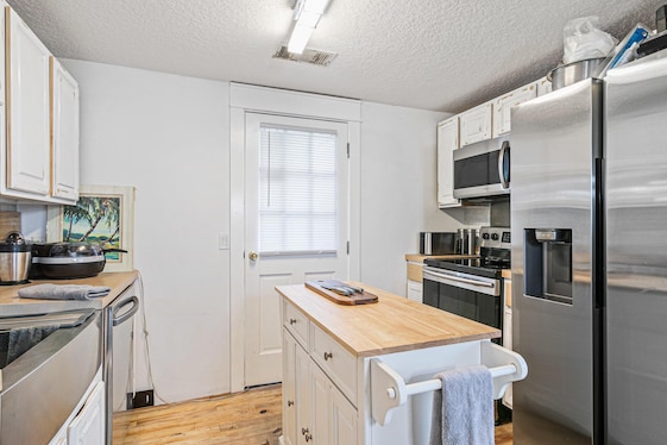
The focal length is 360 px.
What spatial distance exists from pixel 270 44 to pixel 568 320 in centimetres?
215

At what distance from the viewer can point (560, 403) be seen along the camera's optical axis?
160 cm

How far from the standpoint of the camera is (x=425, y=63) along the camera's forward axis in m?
2.43

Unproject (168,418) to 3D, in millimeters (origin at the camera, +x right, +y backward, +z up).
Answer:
(-1082, -2406, -1284)

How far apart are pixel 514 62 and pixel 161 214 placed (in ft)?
8.61

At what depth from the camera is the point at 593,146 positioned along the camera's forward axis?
149 cm

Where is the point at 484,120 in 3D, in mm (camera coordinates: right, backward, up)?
(1166, -2788, 783)

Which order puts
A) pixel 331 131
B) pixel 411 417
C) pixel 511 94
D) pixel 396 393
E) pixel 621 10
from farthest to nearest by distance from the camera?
pixel 331 131 → pixel 511 94 → pixel 621 10 → pixel 411 417 → pixel 396 393

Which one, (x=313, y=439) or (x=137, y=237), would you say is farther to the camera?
(x=137, y=237)

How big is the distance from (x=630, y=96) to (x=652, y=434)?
1260mm

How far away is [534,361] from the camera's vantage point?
1.74m

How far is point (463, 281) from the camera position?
251 cm

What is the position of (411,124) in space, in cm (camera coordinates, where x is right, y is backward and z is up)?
(73, -336, 90)

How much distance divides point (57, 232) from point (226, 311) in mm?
1204

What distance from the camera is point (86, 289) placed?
1.57m

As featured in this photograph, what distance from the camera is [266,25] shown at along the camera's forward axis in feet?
6.53

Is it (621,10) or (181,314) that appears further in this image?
(181,314)

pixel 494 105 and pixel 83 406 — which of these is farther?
pixel 494 105

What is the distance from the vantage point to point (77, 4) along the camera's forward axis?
1.84m

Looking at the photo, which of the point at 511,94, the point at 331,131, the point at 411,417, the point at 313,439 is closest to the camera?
the point at 411,417

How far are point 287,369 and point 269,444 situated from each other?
2.04 ft

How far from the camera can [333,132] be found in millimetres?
3102

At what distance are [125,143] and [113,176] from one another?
0.24m
